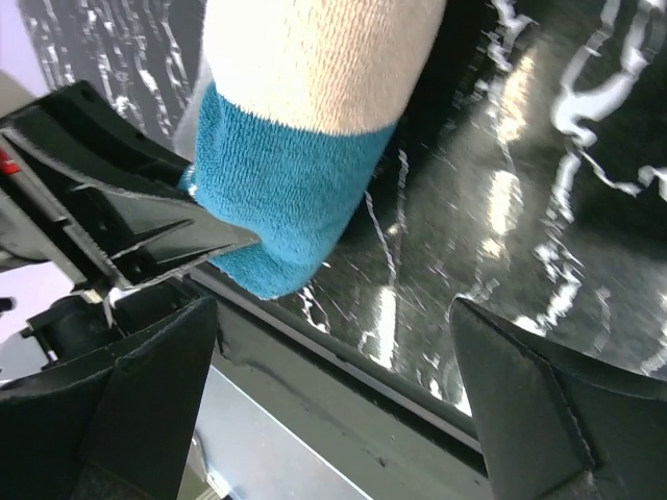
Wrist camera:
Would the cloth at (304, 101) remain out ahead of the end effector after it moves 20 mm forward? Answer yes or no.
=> Yes
